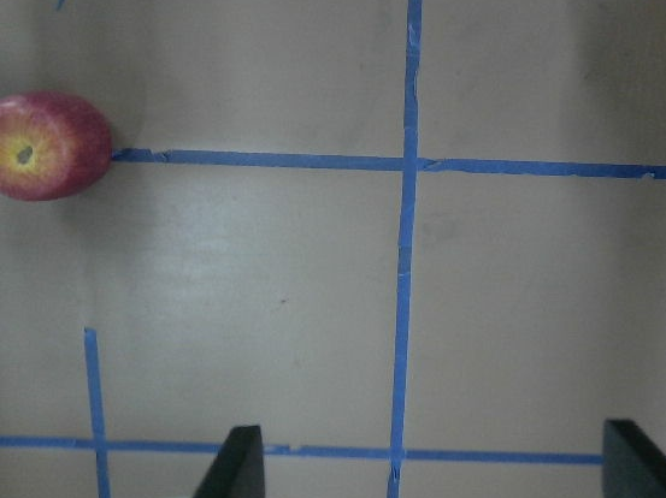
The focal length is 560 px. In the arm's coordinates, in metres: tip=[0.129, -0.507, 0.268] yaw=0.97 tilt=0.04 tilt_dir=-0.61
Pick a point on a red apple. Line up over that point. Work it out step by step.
Red apple: at (54, 135)
Spot straight below the gripper: (404, 256)
Gap right in the picture ≈ -0.221 m
Gap up in the picture ≈ 0.095 m
Picture right, in the arm's axes = (cos(yaw), sin(yaw)) = (cos(0.97), sin(0.97)) = (0.565, 0.825)
Picture up, in the arm's axes = (-sin(yaw), cos(yaw)) = (-0.825, 0.565)
Move = gap right * picture right + gap up * picture up = -0.221 * (0.565, 0.825) + 0.095 * (-0.825, 0.565) = (-0.203, -0.129) m
Target = tip + move = (0.129, -0.507) + (-0.203, -0.129) = (-0.074, -0.636) m
Length of the move = sqrt((-0.203)^2 + (-0.129)^2) = 0.241 m
Lined up to begin with (within 0.02 m)? 0.241 >= 0.02, so no
